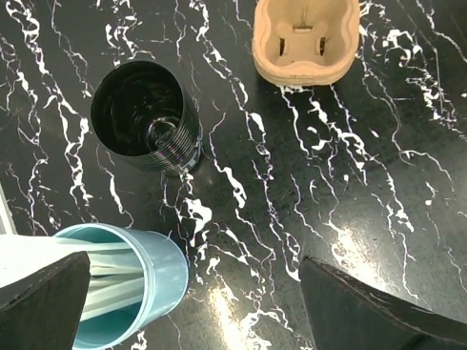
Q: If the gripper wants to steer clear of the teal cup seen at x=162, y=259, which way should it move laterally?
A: right
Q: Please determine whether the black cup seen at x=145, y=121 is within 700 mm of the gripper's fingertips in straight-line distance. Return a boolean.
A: true
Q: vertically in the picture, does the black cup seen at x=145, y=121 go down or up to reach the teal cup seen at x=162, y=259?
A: down
